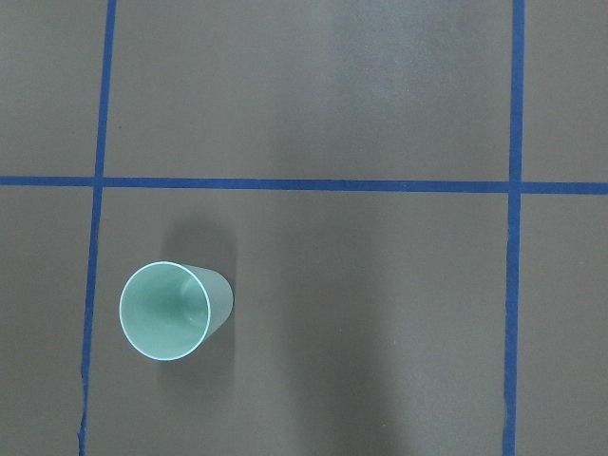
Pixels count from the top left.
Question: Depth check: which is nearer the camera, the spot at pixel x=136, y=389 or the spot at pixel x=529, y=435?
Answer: the spot at pixel x=529, y=435

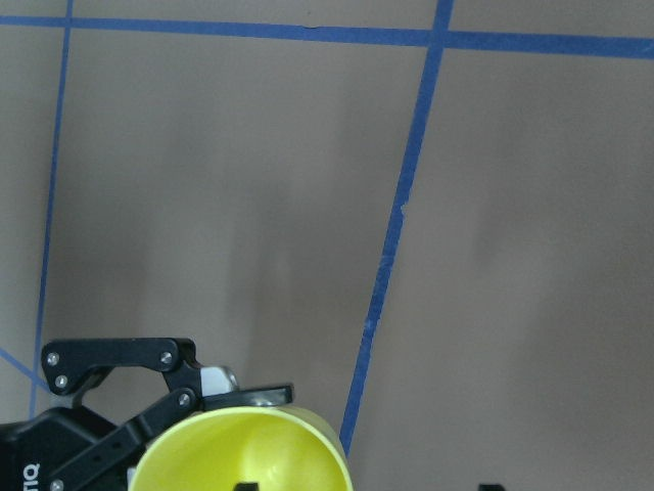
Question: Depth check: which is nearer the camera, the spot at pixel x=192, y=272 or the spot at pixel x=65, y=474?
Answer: the spot at pixel x=65, y=474

